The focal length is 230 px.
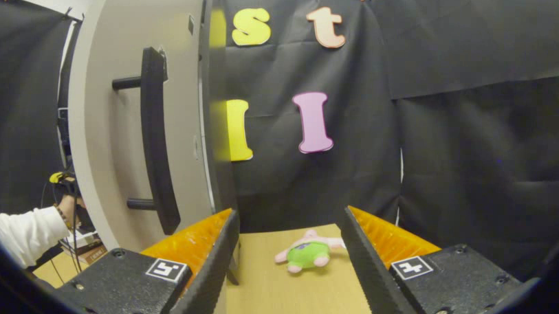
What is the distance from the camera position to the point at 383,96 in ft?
3.011

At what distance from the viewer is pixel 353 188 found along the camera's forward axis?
987 millimetres

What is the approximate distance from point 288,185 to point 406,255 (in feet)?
2.951

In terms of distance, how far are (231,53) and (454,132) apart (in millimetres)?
1025

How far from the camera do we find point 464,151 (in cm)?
64.4

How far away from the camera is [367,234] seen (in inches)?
4.48

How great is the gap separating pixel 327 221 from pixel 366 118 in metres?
0.585

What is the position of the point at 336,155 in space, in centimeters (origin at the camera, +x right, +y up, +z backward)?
(25.5, 0.3, -96.2)

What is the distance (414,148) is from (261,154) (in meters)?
0.697

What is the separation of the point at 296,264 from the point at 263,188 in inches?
17.72

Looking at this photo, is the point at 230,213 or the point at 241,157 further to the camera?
the point at 241,157

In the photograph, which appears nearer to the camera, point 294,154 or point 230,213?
point 230,213

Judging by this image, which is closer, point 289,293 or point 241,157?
point 289,293

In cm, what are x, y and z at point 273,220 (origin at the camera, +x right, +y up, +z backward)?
(-3.0, -34.4, -100.1)

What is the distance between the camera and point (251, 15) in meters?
0.827

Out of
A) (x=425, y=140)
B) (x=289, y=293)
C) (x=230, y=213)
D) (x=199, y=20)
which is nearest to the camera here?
(x=230, y=213)

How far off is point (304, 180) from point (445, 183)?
641 millimetres

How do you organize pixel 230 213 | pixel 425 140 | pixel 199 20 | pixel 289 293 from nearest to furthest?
pixel 230 213 → pixel 199 20 → pixel 289 293 → pixel 425 140

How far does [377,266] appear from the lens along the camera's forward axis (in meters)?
0.082

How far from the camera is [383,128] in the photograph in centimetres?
93.8

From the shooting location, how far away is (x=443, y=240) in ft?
2.512

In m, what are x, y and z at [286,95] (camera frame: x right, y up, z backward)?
(0.030, 0.302, -0.927)

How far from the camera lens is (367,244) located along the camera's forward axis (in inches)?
4.03
